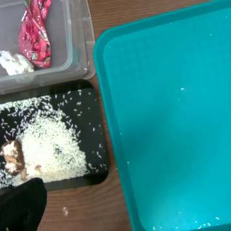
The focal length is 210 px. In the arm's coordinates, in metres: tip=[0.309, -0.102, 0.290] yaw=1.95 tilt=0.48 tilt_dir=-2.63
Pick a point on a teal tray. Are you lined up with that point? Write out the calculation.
Teal tray: pixel (197, 129)
Going straight down, the gripper lands at: (156, 137)
Offset right in the image ≈ 0.075 m
Offset up in the image ≈ 0.016 m
Image right, in the arm's axes = (cos(yaw), sin(yaw)) = (cos(1.95), sin(1.95)) = (-0.370, 0.929)
Image up, in the arm's axes = (-sin(yaw), cos(yaw)) = (-0.929, -0.370)
Move = offset right * image right + offset up * image up = 0.075 * (-0.370, 0.929) + 0.016 * (-0.929, -0.370) = (-0.043, 0.064) m
New position = tip + move = (0.309, -0.102) + (-0.043, 0.064) = (0.266, -0.038) m
Length of the move = sqrt((-0.043)^2 + 0.064^2) = 0.077 m
Lined up (within 0.02 m)? 0.077 >= 0.02, so no
